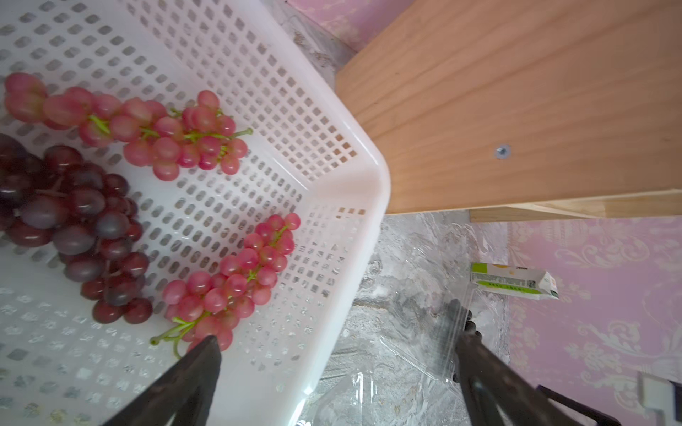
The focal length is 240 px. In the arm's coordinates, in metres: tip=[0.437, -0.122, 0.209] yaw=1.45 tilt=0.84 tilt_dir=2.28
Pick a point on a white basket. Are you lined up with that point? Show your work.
White basket: pixel (164, 49)
Going straight down, the gripper lands at: (238, 287)
Offset right in the picture: about -0.067 m
Offset up in the picture: about 0.202 m
Picture right, in the arm's axes = (cos(yaw), sin(yaw)) = (cos(1.45), sin(1.45)) = (0.121, 0.993)
Picture up, in the arm's axes = (-sin(yaw), cos(yaw)) = (-0.993, 0.121)
Move = offset right * picture right + offset up * picture up = -0.067 * (0.121, 0.993) + 0.202 * (-0.993, 0.121) = (-0.209, -0.042) m
Goal = tip + move = (0.437, -0.122) + (-0.209, -0.042) = (0.228, -0.164) m
Distance to move = sqrt((-0.209)^2 + (-0.042)^2) = 0.213 m
Lined up (within 0.02 m)? 0.213 >= 0.02, so no
